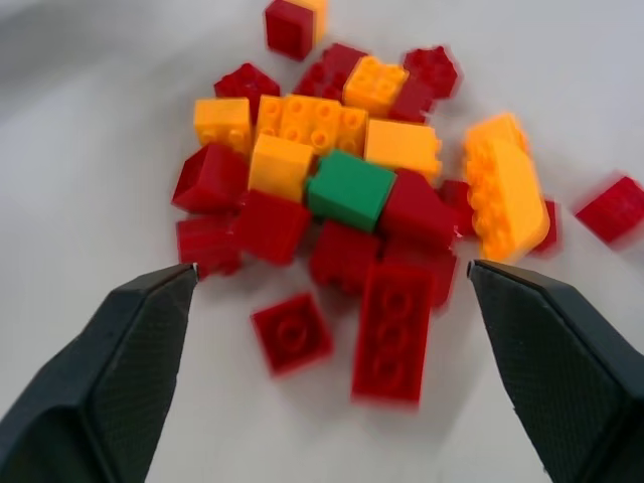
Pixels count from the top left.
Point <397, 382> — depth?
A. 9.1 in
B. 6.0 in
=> B.
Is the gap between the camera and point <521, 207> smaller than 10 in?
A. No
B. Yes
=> B.
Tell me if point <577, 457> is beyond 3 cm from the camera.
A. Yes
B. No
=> A.
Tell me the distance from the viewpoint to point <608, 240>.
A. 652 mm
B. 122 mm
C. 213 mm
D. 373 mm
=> C.
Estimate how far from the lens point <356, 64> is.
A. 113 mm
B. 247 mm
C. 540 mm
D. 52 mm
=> B.
